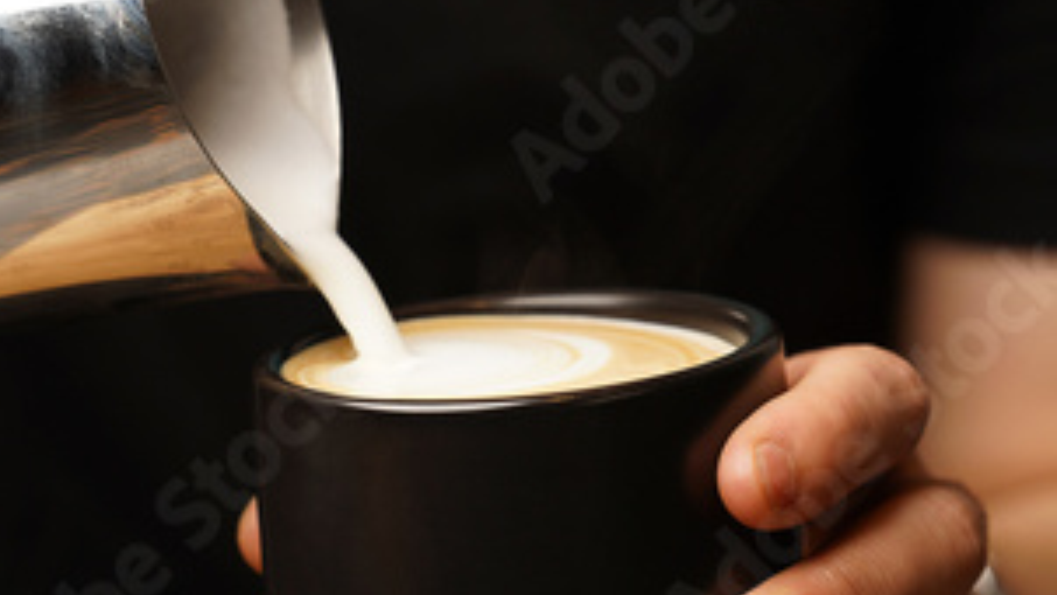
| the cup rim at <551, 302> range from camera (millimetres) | 557 |
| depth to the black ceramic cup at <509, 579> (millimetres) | 457 |
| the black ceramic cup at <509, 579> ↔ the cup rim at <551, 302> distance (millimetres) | 110 |
